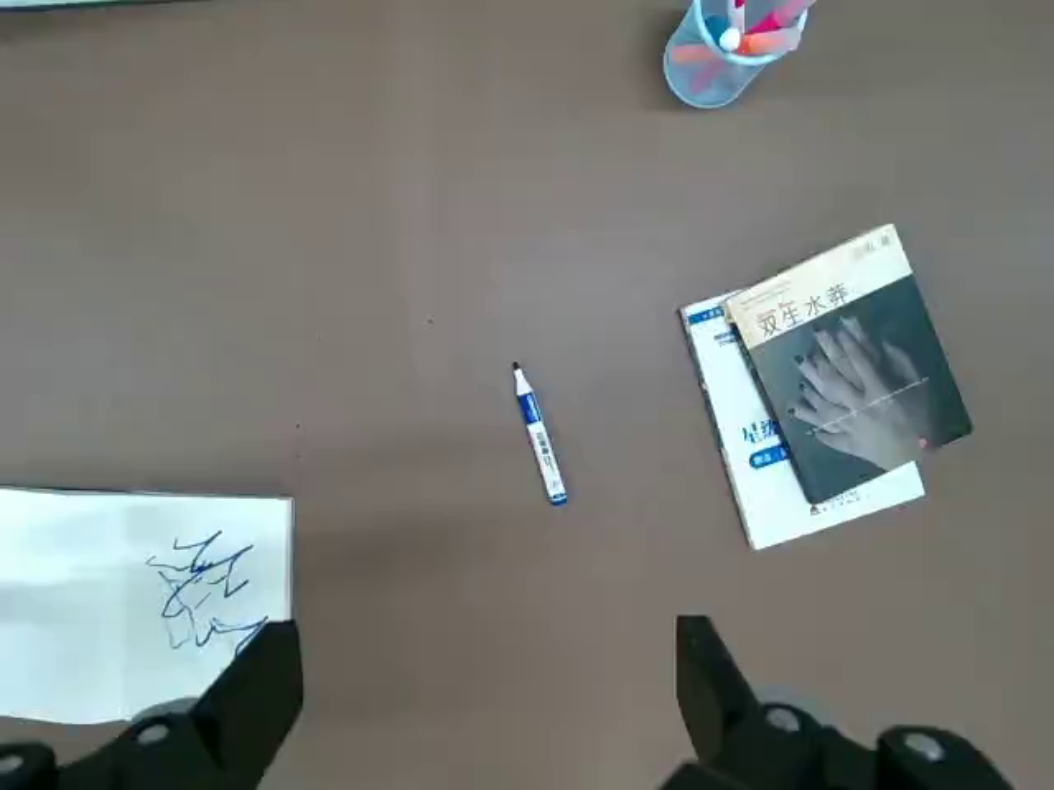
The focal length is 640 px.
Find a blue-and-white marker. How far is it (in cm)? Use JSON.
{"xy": [524, 394], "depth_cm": 58.1}
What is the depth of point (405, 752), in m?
0.61
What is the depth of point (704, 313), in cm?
58.2
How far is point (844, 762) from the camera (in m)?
0.09
